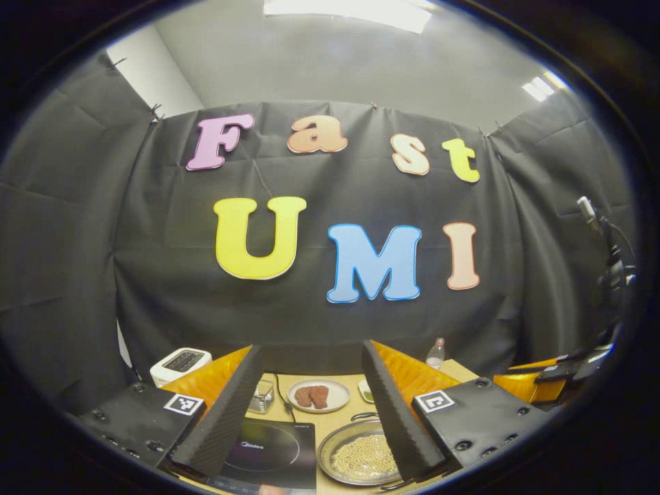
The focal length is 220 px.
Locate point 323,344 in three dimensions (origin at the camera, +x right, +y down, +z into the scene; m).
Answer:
(-0.018, 0.448, 0.813)

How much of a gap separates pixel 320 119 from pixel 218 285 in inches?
37.63

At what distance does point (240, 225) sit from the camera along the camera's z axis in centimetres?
79.4

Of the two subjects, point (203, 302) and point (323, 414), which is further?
point (203, 302)

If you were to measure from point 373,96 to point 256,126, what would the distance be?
1.865 metres

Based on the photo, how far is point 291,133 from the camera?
0.866 m

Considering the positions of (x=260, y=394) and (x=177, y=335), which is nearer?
(x=260, y=394)

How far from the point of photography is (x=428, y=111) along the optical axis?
191.3 cm

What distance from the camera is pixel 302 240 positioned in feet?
2.724

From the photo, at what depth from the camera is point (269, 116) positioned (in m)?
0.856

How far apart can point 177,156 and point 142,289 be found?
0.725m

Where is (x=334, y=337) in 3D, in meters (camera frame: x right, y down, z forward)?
(0.026, 0.410, 0.820)

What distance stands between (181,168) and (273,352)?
1.019 meters

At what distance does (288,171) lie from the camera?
33.58 inches

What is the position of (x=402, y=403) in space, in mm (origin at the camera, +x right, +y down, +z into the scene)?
(34, 75, 68)

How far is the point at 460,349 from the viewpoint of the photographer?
86.6 cm

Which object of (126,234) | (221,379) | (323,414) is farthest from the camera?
(126,234)

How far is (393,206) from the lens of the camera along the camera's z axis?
0.890 metres

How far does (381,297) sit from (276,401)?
61.1 centimetres

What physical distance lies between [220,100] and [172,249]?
259.8cm

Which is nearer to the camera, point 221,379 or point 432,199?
point 221,379

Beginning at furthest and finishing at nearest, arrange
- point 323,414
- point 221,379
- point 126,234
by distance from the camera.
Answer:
point 126,234 > point 323,414 > point 221,379

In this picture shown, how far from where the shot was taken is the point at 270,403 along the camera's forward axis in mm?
538
